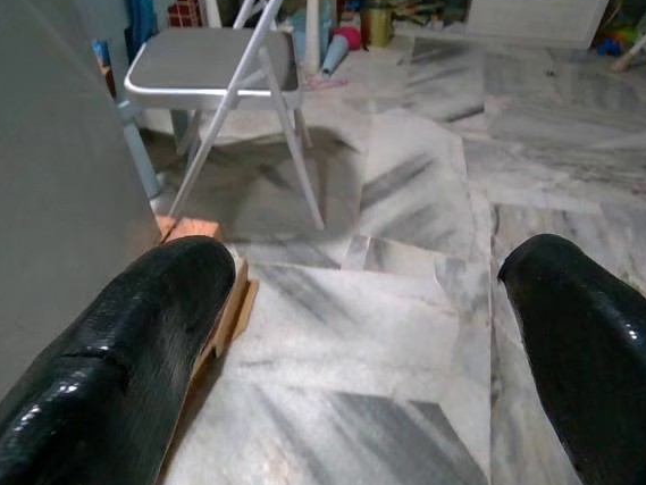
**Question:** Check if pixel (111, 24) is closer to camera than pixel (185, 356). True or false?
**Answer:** False

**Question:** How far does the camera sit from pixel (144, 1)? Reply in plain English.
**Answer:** It's about 40.6 inches away.

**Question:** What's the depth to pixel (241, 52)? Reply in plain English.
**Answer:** It's about 41.3 inches away.

